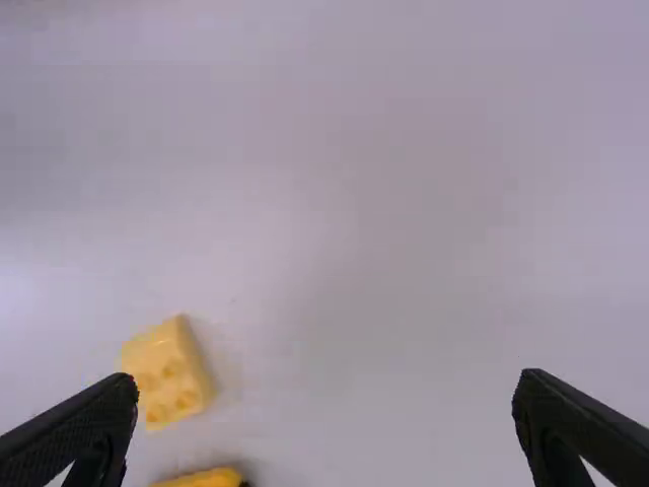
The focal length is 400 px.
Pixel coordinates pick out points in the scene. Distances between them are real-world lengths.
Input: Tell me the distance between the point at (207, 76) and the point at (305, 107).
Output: around 55 mm
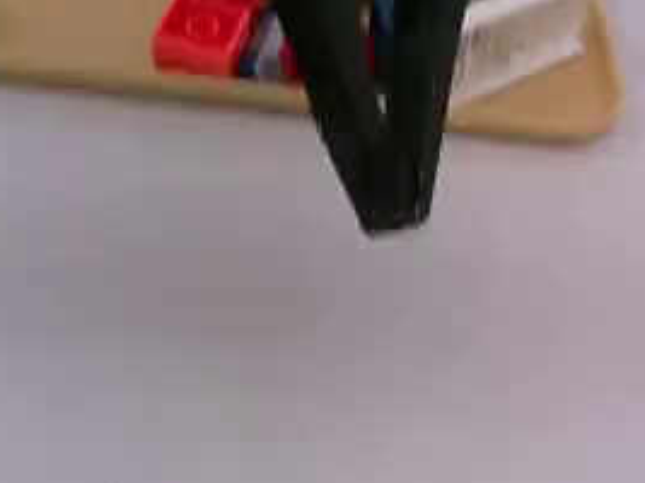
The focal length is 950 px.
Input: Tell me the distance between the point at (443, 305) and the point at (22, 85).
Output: around 196 mm
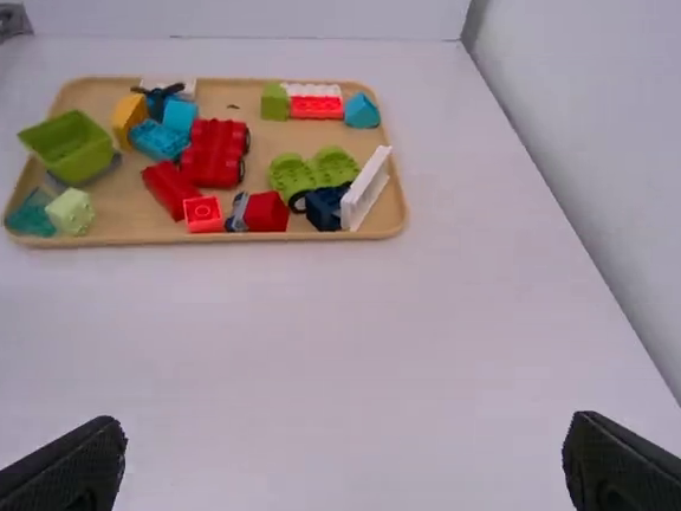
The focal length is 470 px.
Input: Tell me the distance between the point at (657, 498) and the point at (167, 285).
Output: around 392 mm
